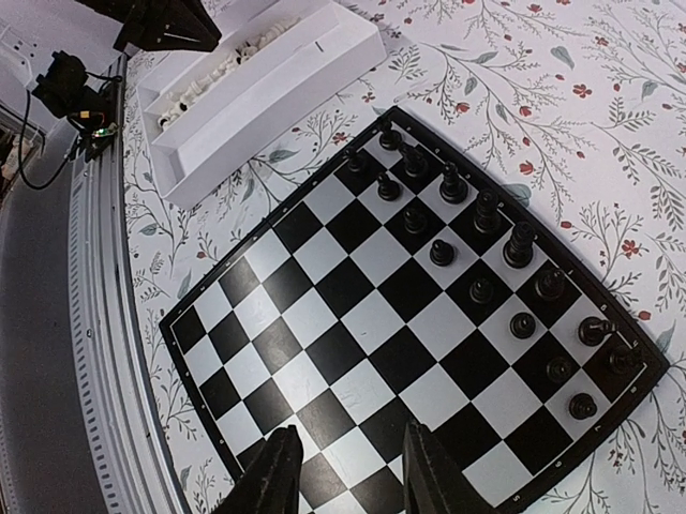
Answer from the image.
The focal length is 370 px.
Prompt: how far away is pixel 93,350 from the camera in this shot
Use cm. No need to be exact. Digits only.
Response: 34

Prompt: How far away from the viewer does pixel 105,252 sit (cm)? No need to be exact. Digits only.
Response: 39

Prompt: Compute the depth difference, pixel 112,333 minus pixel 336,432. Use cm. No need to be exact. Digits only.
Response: 12

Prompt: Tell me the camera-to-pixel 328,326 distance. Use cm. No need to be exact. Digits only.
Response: 24

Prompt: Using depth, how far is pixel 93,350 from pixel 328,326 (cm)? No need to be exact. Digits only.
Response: 30

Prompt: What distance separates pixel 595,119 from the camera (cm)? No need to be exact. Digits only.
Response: 23

